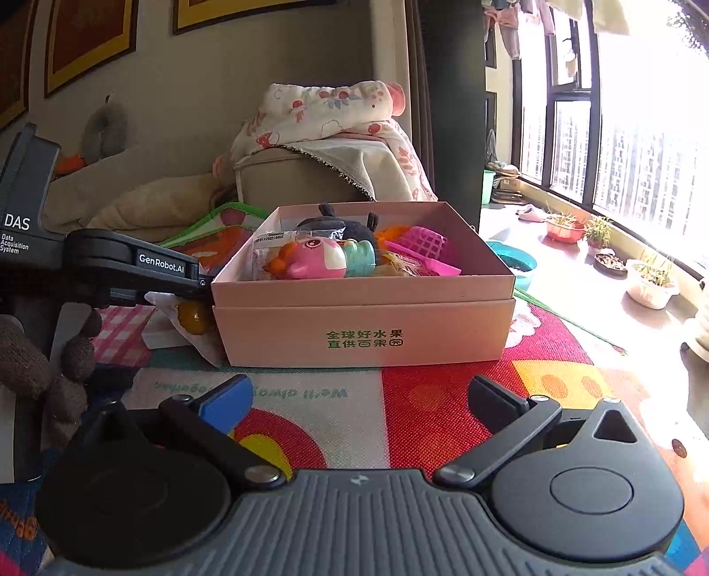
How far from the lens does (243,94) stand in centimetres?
107.0

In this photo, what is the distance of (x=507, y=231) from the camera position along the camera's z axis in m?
2.123

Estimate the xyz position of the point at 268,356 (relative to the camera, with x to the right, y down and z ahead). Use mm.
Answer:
(-63, 40, 220)

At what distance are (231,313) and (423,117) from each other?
0.800m

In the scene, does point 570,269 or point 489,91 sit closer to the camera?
point 570,269

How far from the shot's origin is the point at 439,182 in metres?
0.956

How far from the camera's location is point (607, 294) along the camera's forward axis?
1.342m

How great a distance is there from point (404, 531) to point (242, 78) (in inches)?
56.33

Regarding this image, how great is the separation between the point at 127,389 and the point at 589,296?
68.25 inches

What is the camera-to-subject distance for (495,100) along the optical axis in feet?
9.350

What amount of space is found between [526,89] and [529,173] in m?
0.931

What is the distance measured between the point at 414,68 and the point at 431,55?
0.116 meters

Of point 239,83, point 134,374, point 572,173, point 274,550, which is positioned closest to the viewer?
point 274,550

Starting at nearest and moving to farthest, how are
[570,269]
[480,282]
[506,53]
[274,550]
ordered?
[274,550], [480,282], [570,269], [506,53]

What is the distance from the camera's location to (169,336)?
0.786 feet

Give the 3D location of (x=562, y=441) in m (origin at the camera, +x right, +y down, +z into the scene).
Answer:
(0.057, 0.040, 0.074)

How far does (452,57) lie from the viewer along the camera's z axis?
0.764 metres

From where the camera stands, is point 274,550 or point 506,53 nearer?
point 274,550

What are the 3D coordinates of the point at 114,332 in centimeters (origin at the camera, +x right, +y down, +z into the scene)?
(-24.7, 3.3, 26.5)

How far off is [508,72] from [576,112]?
3.718ft

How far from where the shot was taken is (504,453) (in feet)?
0.198

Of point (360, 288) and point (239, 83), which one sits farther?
point (239, 83)

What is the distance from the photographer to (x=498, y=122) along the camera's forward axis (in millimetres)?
2986
